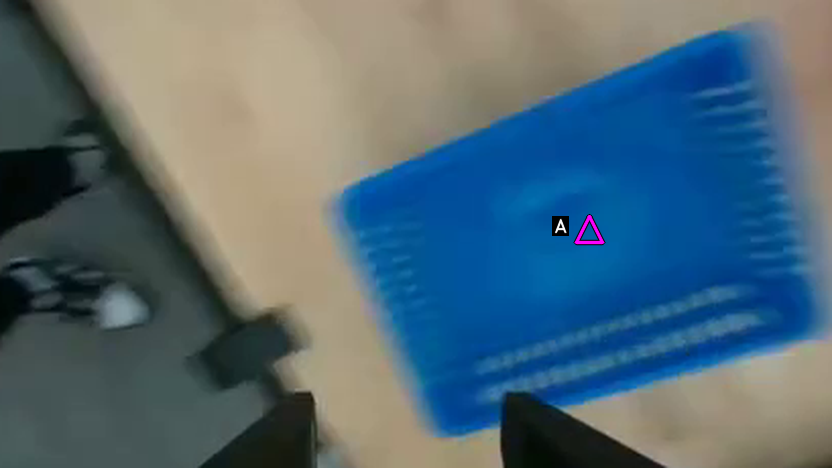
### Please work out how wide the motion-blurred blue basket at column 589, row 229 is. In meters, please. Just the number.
0.157

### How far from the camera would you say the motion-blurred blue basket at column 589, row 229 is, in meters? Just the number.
0.291

